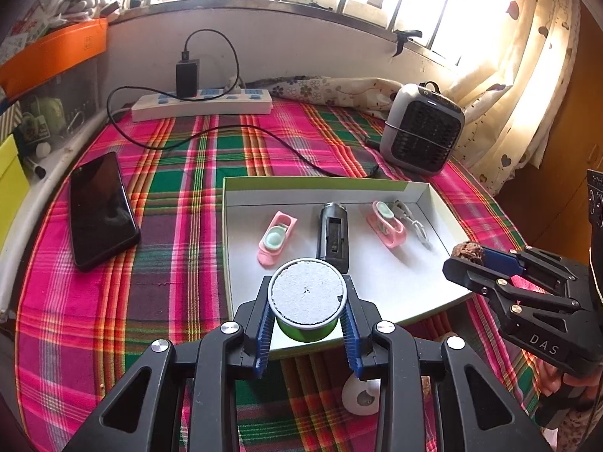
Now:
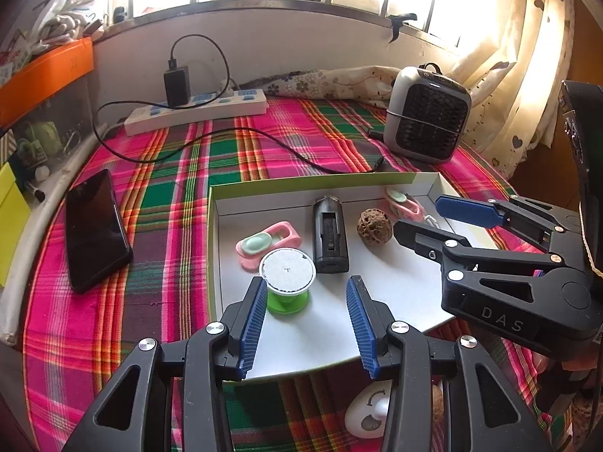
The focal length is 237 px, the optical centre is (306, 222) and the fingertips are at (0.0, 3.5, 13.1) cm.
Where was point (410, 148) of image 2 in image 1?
[403, 159]
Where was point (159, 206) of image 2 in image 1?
[167, 192]
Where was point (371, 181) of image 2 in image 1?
[368, 187]
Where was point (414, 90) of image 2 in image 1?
[412, 106]
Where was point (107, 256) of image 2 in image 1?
[114, 236]
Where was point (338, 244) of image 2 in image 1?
[341, 247]
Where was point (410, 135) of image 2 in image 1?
[405, 147]
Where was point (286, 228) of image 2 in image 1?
[290, 221]
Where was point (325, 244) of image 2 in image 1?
[329, 245]
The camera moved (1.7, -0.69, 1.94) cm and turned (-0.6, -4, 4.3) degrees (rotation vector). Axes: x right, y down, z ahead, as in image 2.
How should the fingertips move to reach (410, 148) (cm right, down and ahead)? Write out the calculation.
In image 1: (403, 159)
Lens distortion: too large to triangulate
Depth ≈ 29.9 cm
Right of the camera ≈ 14.7 cm
Down from the camera ≈ -10.4 cm
Offset = (right, down, depth) − fingertips = (14.7, -10.4, 29.9) − (0.0, 3.5, 13.1) = (14.7, -13.9, 16.8) cm
Would the fingertips close on that exact spot? no
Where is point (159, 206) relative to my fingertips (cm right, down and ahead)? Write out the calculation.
In image 1: (167, 192)
Lens distortion: too large to triangulate
Depth ≈ 20.5 cm
Right of the camera ≈ -14.7 cm
Down from the camera ≈ -1.6 cm
Offset = (right, down, depth) − fingertips = (-14.7, -1.6, 20.5) − (0.0, 3.5, 13.1) = (-14.7, -5.1, 7.4) cm
Would the fingertips close on that exact spot? no
